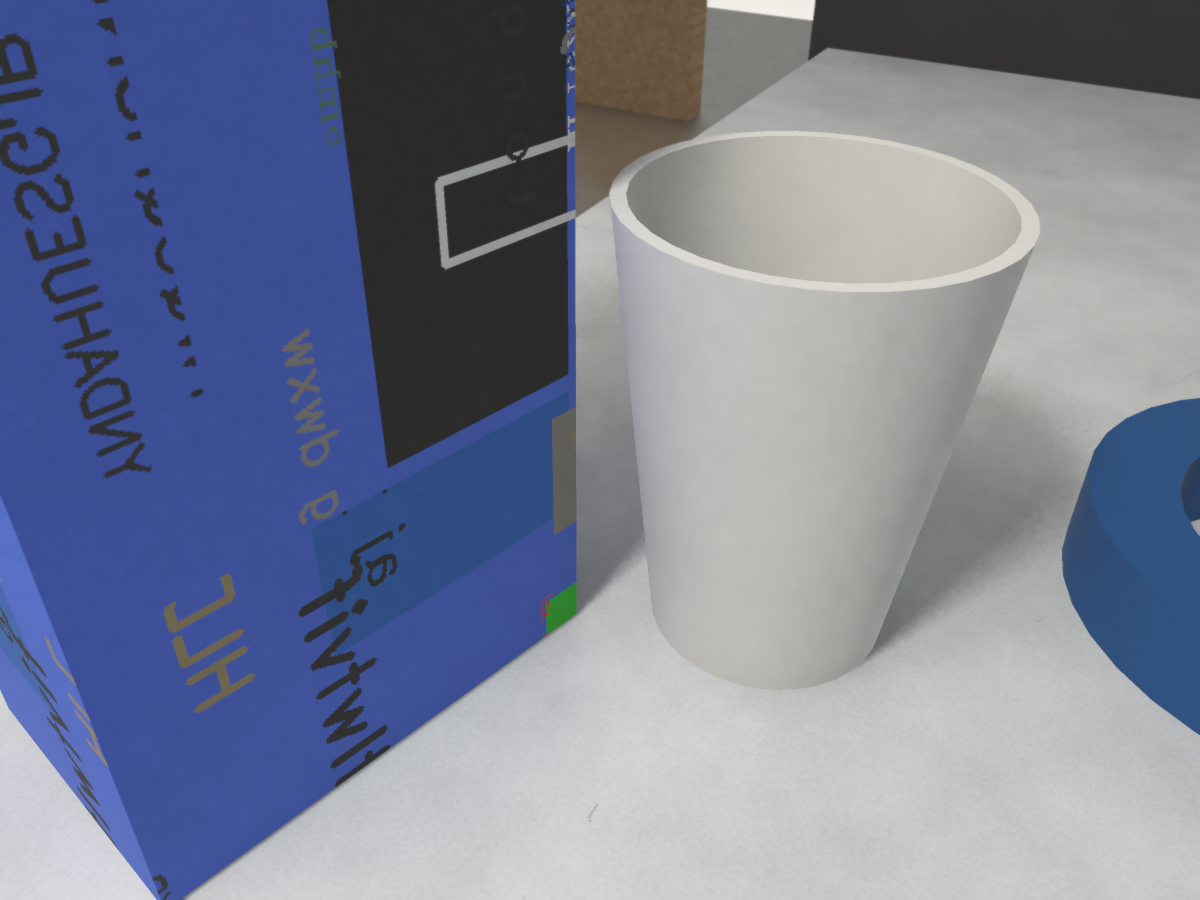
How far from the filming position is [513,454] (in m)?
0.200

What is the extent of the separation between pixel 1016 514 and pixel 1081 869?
4.14 inches

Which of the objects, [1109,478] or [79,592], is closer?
[79,592]

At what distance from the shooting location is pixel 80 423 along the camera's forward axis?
133 millimetres

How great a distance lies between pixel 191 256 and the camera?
135mm

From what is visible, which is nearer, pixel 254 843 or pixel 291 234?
pixel 291 234

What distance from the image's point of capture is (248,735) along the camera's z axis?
177 millimetres

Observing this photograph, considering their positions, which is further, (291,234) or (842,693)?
(842,693)

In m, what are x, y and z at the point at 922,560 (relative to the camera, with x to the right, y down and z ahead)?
(0.079, 0.027, 0.258)

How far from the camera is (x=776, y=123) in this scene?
1.763 ft

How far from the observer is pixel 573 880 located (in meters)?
0.186

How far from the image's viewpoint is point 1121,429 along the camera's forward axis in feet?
0.863

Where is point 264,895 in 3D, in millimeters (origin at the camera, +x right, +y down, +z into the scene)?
(-58, 78, 183)

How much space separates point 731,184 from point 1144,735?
0.463 feet

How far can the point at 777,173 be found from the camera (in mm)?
220

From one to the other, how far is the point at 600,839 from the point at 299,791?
0.056 meters
